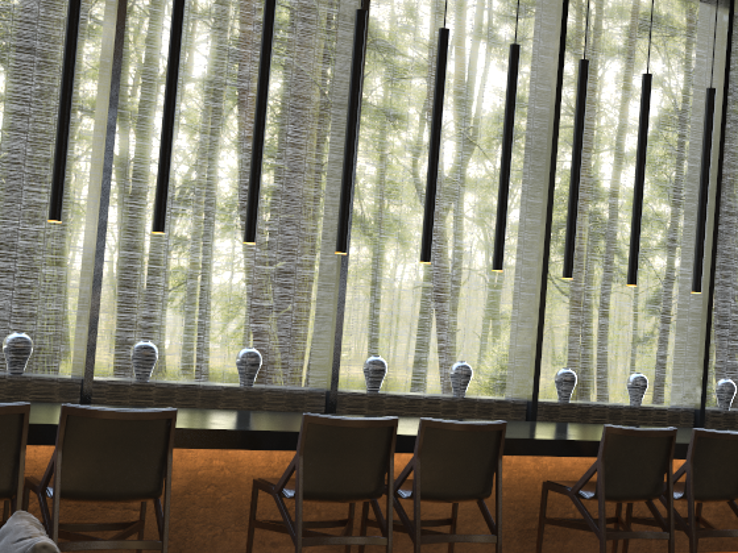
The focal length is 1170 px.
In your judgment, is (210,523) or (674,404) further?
(674,404)

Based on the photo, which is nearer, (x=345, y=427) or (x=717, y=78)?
(x=345, y=427)

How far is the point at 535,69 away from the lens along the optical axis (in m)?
7.97

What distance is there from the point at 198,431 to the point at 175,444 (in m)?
0.12

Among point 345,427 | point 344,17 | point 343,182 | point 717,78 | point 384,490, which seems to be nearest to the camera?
point 345,427

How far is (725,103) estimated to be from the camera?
8627 millimetres

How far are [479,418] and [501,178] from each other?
202cm

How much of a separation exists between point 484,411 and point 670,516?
6.88 feet

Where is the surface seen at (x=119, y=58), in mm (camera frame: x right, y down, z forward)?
(-1404, -1229, 6685)

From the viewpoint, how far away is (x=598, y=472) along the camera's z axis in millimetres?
5737

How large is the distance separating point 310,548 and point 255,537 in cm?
30

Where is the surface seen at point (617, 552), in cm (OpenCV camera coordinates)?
(145, 161, 671)

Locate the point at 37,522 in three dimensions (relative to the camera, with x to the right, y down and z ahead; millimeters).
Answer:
(-813, 605, 2915)

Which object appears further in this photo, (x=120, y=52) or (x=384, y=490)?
(x=120, y=52)

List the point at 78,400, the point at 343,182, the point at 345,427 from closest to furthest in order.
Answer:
the point at 345,427 → the point at 343,182 → the point at 78,400

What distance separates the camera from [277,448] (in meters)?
5.45

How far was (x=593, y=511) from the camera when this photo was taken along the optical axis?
261 inches

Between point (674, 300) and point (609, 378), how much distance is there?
2.65 feet

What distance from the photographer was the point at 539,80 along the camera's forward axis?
8165 mm

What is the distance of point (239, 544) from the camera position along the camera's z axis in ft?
18.8

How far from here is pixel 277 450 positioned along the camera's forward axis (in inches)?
229

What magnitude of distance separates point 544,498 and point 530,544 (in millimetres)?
492

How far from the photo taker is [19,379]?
6.52m
